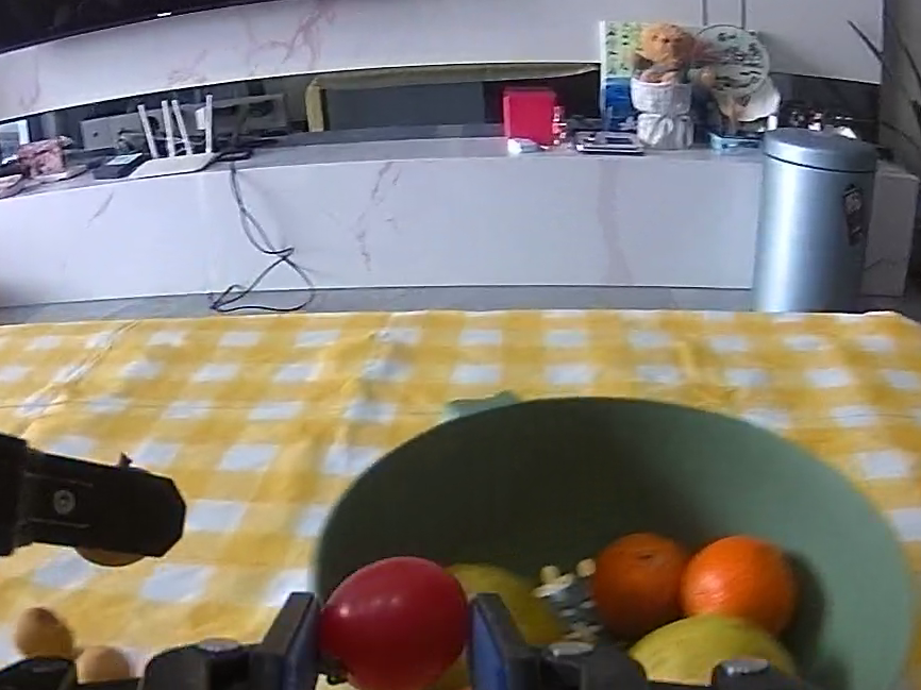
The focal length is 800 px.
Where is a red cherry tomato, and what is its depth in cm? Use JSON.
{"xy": [394, 625], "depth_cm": 13.1}
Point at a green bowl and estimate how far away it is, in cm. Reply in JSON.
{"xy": [523, 486], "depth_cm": 33.2}
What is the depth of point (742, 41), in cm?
163.9
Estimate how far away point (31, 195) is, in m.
1.852
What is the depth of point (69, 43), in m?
1.878
